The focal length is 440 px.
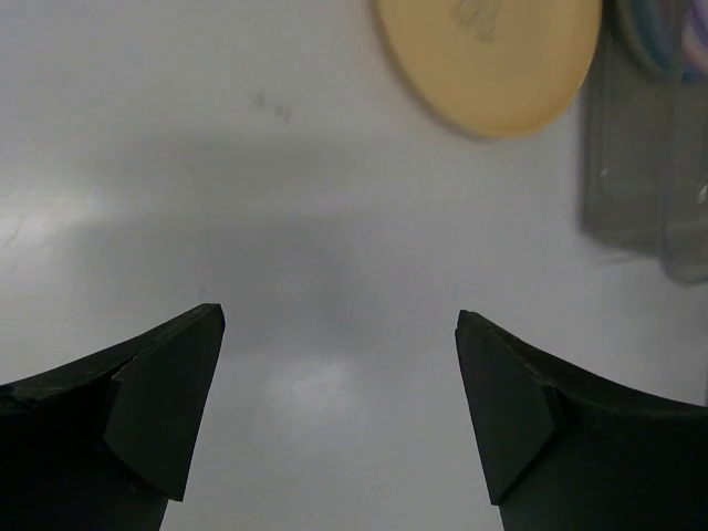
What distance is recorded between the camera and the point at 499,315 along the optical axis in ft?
1.184

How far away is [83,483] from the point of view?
2.97 inches

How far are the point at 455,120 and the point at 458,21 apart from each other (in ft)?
0.228

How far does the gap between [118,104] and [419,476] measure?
1.063 ft

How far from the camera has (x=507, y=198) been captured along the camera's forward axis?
1.145 feet

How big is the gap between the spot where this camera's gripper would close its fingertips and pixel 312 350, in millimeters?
139

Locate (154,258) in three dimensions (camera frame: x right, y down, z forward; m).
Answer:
(-0.107, -0.006, 0.231)

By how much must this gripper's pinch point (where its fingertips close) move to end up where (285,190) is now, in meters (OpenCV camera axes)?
(-0.035, -0.064, 0.112)

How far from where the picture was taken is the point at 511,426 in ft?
0.315

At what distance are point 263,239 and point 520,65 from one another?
23.9 centimetres

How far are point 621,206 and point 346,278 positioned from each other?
305 millimetres

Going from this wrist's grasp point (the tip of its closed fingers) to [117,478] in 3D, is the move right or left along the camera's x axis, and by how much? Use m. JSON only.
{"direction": "left", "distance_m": 0.041}

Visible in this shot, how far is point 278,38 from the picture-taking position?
249 mm

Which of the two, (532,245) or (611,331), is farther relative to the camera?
(611,331)

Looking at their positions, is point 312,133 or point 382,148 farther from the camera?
point 382,148

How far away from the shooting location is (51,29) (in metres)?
0.199

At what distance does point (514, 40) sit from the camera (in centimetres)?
32.6

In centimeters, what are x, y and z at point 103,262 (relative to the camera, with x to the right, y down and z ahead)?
(-12.8, -0.4, 22.0)

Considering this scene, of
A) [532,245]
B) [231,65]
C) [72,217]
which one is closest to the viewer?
[72,217]

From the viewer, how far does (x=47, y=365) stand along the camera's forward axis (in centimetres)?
21.3

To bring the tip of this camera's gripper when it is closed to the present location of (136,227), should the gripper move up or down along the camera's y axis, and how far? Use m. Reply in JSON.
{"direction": "up", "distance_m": 0.039}

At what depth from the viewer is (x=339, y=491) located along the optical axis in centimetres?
30.7

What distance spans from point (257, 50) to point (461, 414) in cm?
30.2

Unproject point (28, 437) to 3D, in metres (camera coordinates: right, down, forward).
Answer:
(-0.047, 0.024, 0.062)

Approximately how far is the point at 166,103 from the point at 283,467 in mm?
230

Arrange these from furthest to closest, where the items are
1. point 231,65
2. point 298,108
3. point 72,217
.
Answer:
point 298,108 → point 231,65 → point 72,217

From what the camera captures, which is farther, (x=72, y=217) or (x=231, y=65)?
(x=231, y=65)
